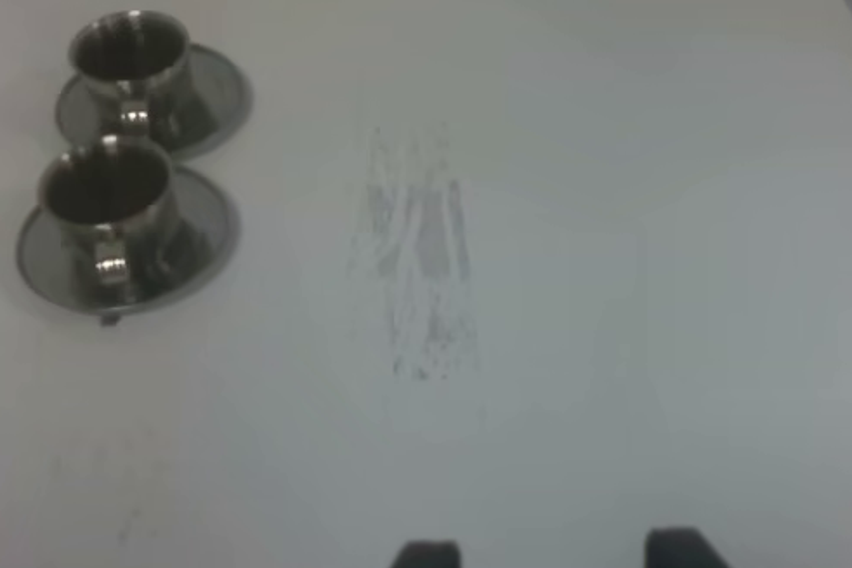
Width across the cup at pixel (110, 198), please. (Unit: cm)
about 5.0cm

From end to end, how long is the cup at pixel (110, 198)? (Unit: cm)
about 7.1cm

